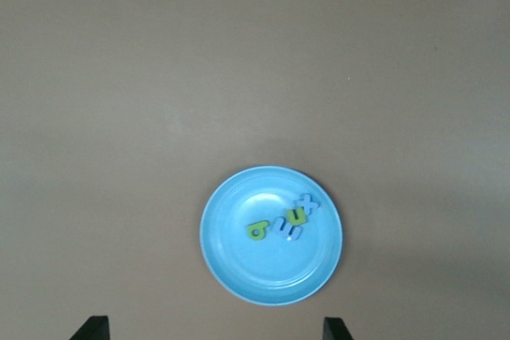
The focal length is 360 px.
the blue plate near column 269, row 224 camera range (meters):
0.526
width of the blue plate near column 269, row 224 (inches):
7.8
